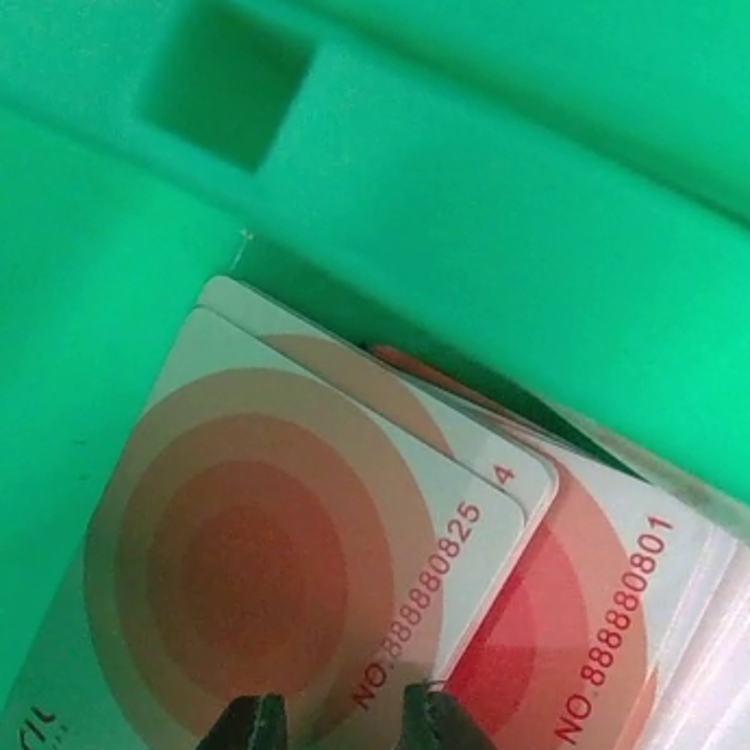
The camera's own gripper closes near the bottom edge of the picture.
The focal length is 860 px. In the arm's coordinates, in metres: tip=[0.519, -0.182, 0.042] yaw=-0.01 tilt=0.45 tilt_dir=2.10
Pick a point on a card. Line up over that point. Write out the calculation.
Card: pixel (283, 544)
Spot straight below the gripper: (345, 743)
Gap right in the image ≈ -0.009 m
Gap up in the image ≈ 0.021 m
Image right, in the arm's axes = (cos(yaw), sin(yaw)) = (cos(-0.01), sin(-0.01)) = (1.000, -0.010)
Image up, in the arm's axes = (-sin(yaw), cos(yaw)) = (0.010, 1.000)
Move = gap right × image right + gap up × image up = -0.009 × (1.000, -0.010) + 0.021 × (0.010, 1.000) = (-0.009, 0.021) m
Target = tip + move = (0.519, -0.182) + (-0.009, 0.021) = (0.510, -0.161) m
Distance to move = √((-0.009)² + 0.021²) = 0.023 m
Lined up to begin with (within 0.02 m)? 0.023 ≥ 0.02, so no
